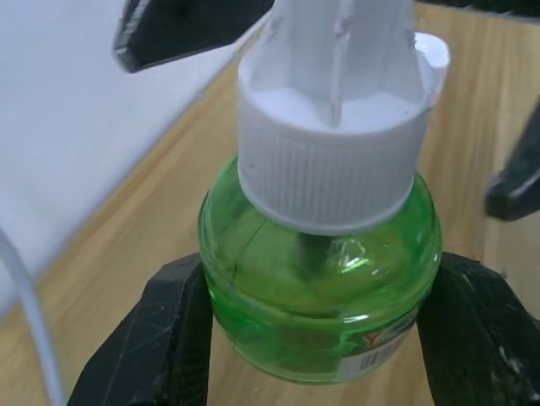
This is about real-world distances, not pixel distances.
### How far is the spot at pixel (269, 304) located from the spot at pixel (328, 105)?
It comes to 3.1 centimetres.

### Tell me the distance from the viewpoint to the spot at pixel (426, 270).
About 7.5 centimetres.

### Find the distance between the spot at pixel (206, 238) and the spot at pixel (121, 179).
About 27.2 centimetres.

